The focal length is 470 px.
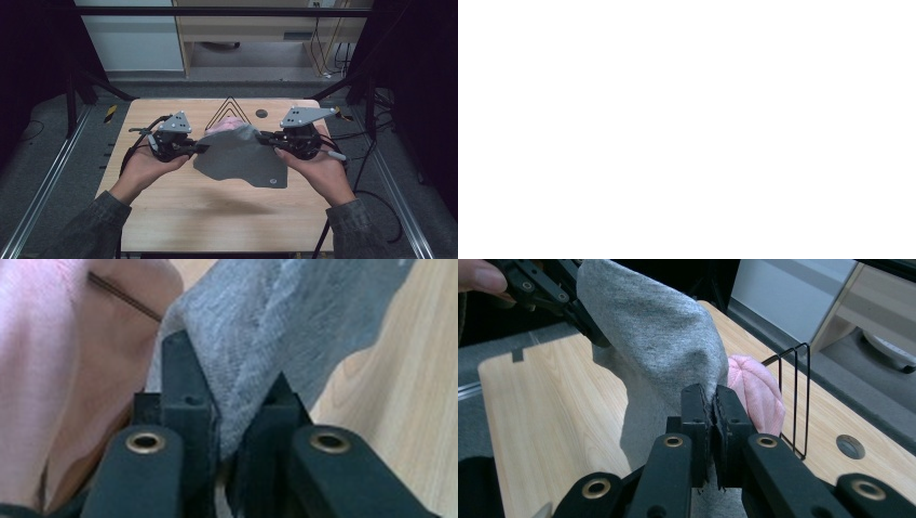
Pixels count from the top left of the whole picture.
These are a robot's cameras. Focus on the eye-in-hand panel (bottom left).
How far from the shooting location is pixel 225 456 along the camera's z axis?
90 mm

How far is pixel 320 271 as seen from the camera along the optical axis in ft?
0.320

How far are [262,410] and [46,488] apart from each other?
9.52 inches

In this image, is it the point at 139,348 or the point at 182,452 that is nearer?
the point at 182,452

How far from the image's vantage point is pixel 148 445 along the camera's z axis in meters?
0.075

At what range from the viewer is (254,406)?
0.290 feet

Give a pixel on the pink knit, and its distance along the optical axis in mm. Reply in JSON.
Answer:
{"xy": [38, 341], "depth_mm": 182}

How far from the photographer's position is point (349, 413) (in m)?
0.370

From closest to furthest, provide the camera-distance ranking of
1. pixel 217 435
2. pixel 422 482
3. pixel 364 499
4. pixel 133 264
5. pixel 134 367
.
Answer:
pixel 364 499 < pixel 217 435 < pixel 133 264 < pixel 134 367 < pixel 422 482

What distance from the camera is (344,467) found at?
71 millimetres

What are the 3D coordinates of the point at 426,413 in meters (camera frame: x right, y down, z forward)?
(0.145, 0.017, 0.375)

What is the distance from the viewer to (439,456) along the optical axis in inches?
14.15

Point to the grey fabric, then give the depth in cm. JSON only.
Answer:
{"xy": [307, 286], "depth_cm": 9.4}

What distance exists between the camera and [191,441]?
0.272 feet

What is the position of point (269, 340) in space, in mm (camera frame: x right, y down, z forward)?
(7, -9, 88)

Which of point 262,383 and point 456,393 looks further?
point 456,393

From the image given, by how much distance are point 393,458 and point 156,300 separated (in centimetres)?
20.8

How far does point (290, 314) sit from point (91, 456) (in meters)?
0.276

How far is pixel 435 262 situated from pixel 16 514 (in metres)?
0.465
